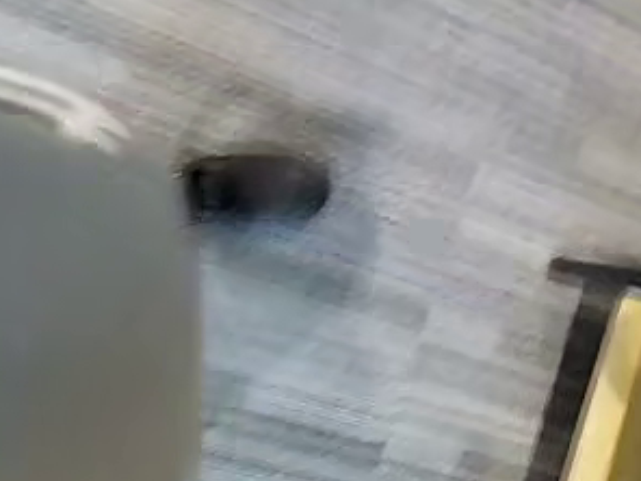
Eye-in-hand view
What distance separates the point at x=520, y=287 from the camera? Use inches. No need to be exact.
approximately 26 in
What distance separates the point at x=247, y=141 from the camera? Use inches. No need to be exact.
approximately 25 in
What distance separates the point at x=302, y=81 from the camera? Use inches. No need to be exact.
approximately 25 in
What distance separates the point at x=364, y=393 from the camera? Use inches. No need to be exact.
approximately 25 in
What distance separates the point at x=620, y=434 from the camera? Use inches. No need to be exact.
approximately 23 in
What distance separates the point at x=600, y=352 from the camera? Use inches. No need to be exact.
approximately 24 in
